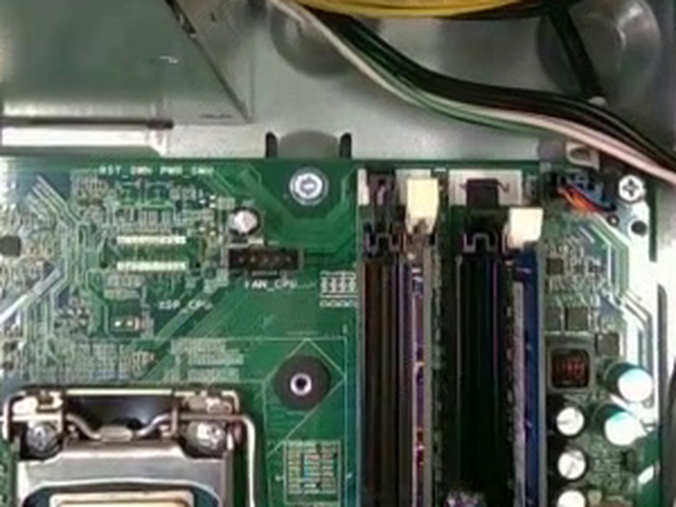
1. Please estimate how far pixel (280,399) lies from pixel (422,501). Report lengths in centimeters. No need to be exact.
roughly 4 centimeters
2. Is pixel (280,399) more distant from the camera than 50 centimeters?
no
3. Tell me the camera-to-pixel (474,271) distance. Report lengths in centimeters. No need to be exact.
roughly 18 centimeters
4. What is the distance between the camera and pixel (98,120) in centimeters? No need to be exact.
roughly 20 centimeters
